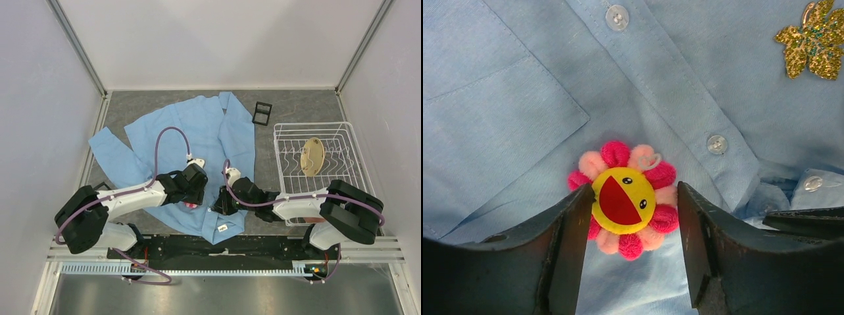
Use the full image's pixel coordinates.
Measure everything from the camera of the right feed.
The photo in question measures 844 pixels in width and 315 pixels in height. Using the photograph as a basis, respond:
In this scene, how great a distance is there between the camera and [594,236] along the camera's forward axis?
0.156 metres

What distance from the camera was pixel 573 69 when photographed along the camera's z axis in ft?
0.443

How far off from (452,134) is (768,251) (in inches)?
6.37

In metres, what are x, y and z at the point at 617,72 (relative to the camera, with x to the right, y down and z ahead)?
(-0.011, -0.046, 0.137)

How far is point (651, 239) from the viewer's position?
155 millimetres

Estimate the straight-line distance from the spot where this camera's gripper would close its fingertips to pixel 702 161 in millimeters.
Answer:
47

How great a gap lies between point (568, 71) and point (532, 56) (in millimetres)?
19

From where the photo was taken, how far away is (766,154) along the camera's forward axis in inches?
6.41

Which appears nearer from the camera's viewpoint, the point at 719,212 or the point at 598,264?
the point at 719,212

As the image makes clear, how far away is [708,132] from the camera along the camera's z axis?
6.14 inches

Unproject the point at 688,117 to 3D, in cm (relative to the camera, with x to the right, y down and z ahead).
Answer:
(3.0, -2.5, 15.2)

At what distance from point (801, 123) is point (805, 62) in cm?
3.6

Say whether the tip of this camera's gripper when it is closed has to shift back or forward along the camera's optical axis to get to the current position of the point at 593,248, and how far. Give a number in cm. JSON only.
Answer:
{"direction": "forward", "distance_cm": 2.6}

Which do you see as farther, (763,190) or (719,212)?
(763,190)

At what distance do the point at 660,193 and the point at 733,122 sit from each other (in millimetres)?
61

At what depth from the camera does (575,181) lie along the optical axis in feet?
0.497

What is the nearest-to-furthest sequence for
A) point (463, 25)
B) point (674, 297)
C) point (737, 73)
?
point (463, 25)
point (737, 73)
point (674, 297)

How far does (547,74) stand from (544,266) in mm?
99

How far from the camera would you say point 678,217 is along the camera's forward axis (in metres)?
0.143

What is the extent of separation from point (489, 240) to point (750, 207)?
15.5 cm

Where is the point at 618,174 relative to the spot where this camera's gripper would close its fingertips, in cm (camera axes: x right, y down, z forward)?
(-0.9, -1.0, -0.1)

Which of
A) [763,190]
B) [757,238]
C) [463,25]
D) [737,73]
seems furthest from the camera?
[763,190]

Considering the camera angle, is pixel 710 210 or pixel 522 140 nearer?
pixel 710 210

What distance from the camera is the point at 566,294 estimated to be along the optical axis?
0.096 m

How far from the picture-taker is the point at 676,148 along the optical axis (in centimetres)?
15.8

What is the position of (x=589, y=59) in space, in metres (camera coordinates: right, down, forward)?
(-0.025, -0.052, 0.134)

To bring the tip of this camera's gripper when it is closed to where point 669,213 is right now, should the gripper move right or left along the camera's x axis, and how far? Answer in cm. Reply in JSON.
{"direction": "right", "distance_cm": 2.1}
